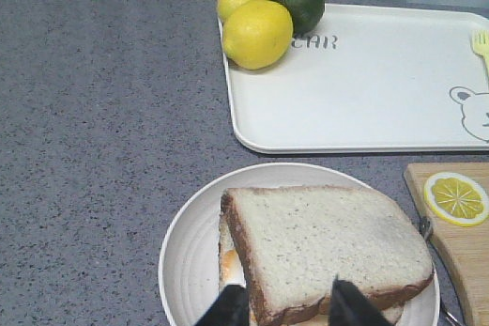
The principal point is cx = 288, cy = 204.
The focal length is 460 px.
Query: where is the sandwich relative to the camera? answer as x, y, z in mm, using x forward, y right, z up.
Result: (308, 3, -23)
Query: Please state where the lemon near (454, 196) is relative to the camera as three numbers (x, y, z) in mm, using axes x forward, y right, z up.
Result: (402, 145, 7)
